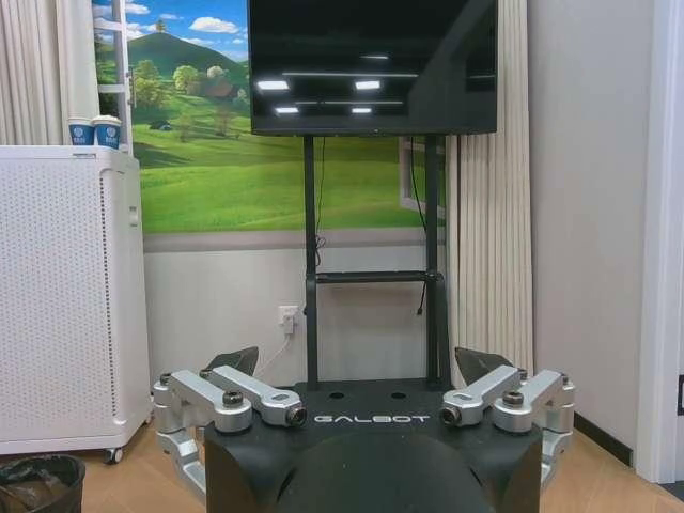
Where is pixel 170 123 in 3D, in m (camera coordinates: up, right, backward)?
(0.581, -0.710, -1.773)

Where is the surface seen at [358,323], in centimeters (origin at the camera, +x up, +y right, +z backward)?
(-29.3, 9.8, -191.7)

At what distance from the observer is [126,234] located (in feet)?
4.744

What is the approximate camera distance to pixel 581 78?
58.92 inches

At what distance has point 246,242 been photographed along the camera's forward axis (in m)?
1.841

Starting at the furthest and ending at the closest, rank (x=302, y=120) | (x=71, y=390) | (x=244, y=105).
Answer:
(x=244, y=105) > (x=302, y=120) > (x=71, y=390)

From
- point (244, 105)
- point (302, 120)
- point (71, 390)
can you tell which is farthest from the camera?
point (244, 105)

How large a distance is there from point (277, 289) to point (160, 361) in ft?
2.004

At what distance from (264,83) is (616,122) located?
4.000 feet

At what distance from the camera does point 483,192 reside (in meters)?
1.769

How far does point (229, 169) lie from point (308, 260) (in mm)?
529

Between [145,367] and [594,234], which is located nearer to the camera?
[594,234]

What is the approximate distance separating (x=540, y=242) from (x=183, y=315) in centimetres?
158.4

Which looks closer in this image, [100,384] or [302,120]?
[100,384]

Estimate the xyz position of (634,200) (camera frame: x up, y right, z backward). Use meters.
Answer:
(0.184, 0.923, -1.286)

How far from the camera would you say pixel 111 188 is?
1.340 m

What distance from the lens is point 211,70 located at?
177.1 cm

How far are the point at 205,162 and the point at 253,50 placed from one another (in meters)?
0.513

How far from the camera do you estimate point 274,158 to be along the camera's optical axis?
182.2 centimetres

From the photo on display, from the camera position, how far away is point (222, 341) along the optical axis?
6.130 feet

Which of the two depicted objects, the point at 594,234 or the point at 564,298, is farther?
the point at 564,298

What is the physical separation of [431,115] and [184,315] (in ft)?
4.386

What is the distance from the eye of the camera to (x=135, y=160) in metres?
1.546
